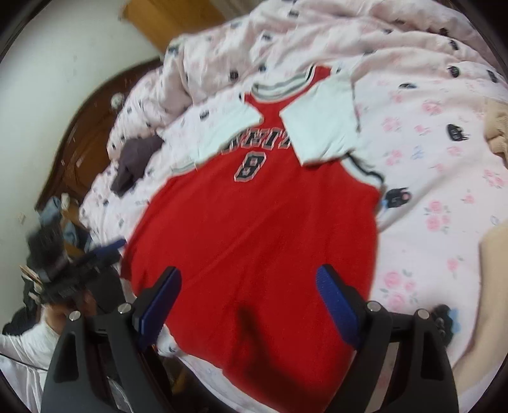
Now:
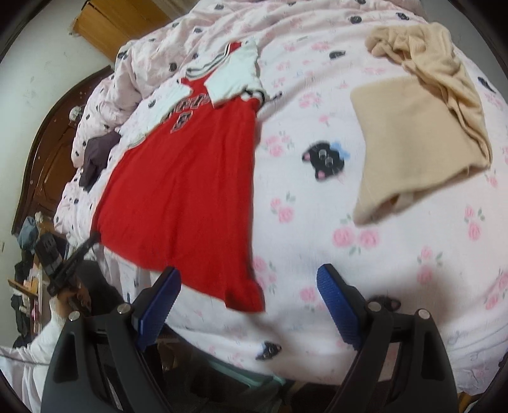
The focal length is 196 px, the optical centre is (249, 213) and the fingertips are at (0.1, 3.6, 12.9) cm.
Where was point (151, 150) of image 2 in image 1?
[205, 197]
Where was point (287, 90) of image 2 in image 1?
[414, 191]
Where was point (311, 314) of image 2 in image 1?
out of view
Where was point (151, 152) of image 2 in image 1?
[206, 200]
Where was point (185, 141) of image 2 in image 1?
[258, 208]
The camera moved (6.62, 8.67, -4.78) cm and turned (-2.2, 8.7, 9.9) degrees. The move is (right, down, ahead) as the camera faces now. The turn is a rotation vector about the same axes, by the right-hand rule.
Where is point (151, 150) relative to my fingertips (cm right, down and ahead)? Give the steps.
In image 1: (205, 197)
Lens distortion: too large to triangulate
Depth: about 28.3 cm
Right of the camera: about -16.2 cm
Down from the camera: about -10.4 cm
Offset = (right, down, depth) - fingertips = (-16.2, -10.4, 28.3) - (0.1, 3.6, 12.9) = (-16.3, -14.0, 15.4) cm
If I closed now, would that point be between the fingertips? no
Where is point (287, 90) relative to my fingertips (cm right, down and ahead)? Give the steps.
In image 1: (414, 191)
Lens distortion: too large to triangulate
Depth: about 18.1 cm
Right of the camera: about 4.3 cm
Down from the camera: about -13.5 cm
Offset = (right, down, depth) - fingertips = (4.3, -13.5, 18.1) - (0.1, 3.6, 12.9) = (4.2, -17.1, 5.2) cm
If I closed now, would that point be between the fingertips? no
